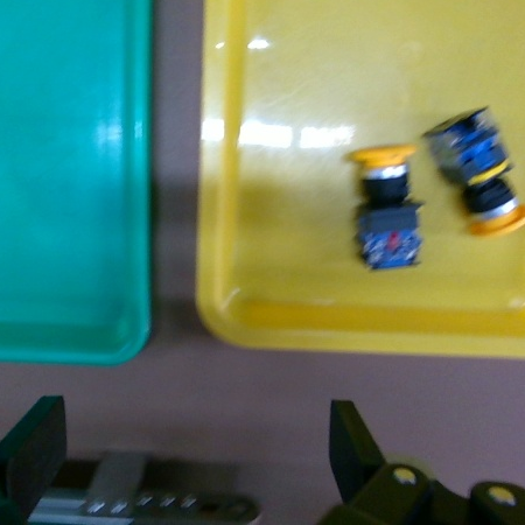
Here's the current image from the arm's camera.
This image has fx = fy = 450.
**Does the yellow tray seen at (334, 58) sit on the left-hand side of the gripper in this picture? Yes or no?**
no

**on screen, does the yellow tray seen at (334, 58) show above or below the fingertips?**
above

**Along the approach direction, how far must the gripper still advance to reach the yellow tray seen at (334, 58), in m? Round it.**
approx. 0.15 meters

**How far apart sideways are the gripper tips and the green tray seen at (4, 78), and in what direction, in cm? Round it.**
left by 14 centimeters

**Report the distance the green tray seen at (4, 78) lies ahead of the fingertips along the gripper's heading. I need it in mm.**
approx. 154 millimeters

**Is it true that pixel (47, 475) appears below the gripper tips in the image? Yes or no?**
yes

